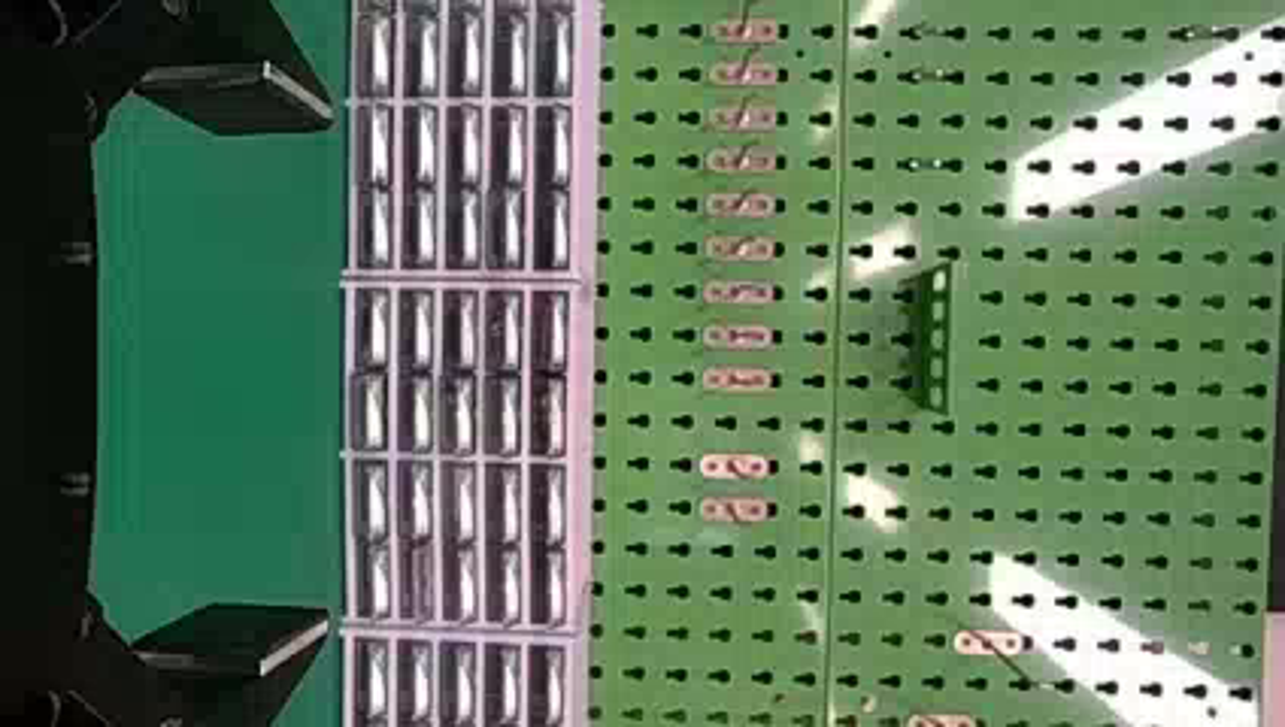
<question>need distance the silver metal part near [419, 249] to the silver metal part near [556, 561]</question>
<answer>roughly 318 mm</answer>
